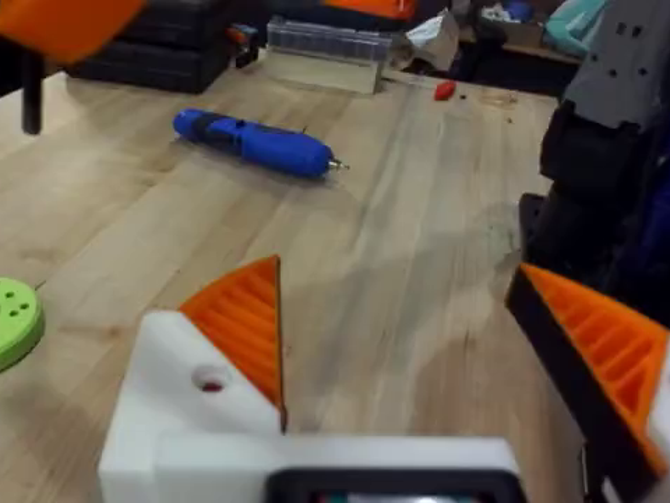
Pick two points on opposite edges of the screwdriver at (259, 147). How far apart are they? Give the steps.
Real size ≈ 4.3 cm
Edges: (256, 163), (265, 126)
Size in the image = √((265 − 256)² + (163 − 126)²) = 38 px
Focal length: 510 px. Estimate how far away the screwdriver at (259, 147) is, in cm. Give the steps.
Depth = focal length × real size ÷ size in the image = 510 × 4.3 ÷ 38 = 57.7 cm
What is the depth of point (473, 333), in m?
0.406
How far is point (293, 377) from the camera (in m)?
0.359
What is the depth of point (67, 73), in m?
0.802
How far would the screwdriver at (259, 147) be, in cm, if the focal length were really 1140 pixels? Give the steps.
Depth = focal length × real size ÷ size in the image = 1140 × 4.3 ÷ 38 = 129.0 cm
